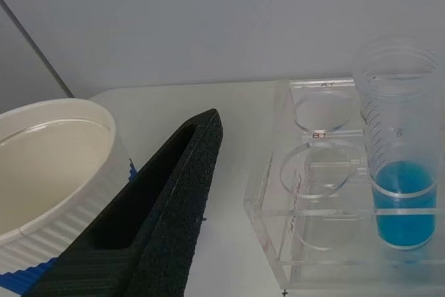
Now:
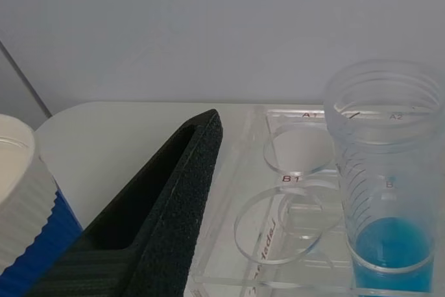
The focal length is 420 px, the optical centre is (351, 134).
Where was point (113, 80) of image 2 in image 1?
[138, 64]
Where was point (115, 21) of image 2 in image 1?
[142, 11]
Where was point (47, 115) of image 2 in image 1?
hidden
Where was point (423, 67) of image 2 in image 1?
[416, 36]
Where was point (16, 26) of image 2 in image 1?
[50, 21]
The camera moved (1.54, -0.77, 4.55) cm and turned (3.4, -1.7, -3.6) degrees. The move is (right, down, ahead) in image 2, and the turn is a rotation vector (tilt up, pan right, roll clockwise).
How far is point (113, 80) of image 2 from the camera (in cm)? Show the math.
In image 1: (138, 64)
Lens distortion: small
Without the rotation = (138, 64) rotated by (-3.4, 1.7, 3.6) degrees = (159, 78)
Shift in x = 159 - 113 = 46 px
Pixels from centre = 159 - 351 = -192 px
Depth = (focal length * move right - pixels from centre * move ahead) / shift = (420 * 1.54 - (-192) * 4.55) / 46 = (646.8 - (-873.6)) / 46 = 1520.4 / 46 = 33.1 cm
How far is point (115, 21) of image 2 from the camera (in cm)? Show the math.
In image 1: (142, 11)
Lens distortion: small
Without the rotation = (142, 11) rotated by (-3.4, 1.7, 3.6) degrees = (168, 27)
Shift in x = 168 - 115 = 53 px
Pixels from centre = 168 - 351 = -183 px
Depth = (focal length * move right - pixels from centre * move ahead) / shift = (420 * 1.54 - (-183) * 4.55) / 53 = (646.8 - (-832.65)) / 53 = 1479.45 / 53 = 27.9 cm
